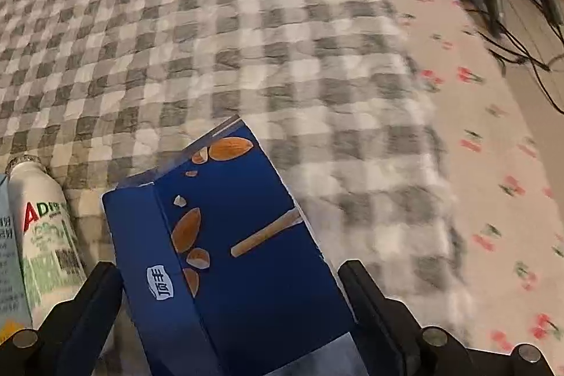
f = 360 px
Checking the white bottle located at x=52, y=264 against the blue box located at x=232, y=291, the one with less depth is the blue box.
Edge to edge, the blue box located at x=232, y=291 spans 63 mm.
